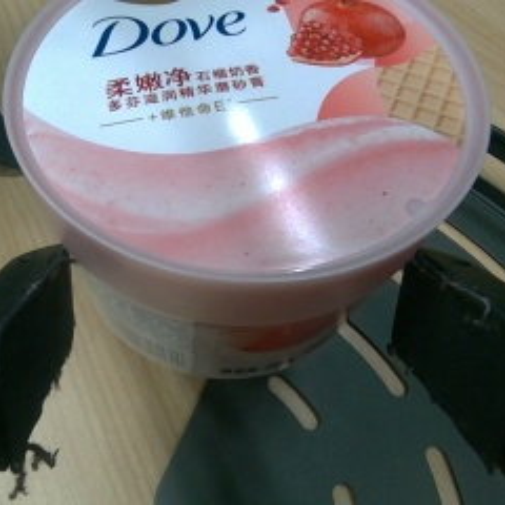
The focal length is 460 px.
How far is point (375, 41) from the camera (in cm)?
8.1
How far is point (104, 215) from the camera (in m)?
0.066
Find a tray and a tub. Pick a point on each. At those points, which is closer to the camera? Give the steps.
Tray: at (375, 442), depth ≈ 17.7 cm
Tub: at (249, 148), depth ≈ 7.2 cm
Comparison: 7.2 < 17.7
Closer to the camera: tub
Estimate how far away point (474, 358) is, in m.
0.071
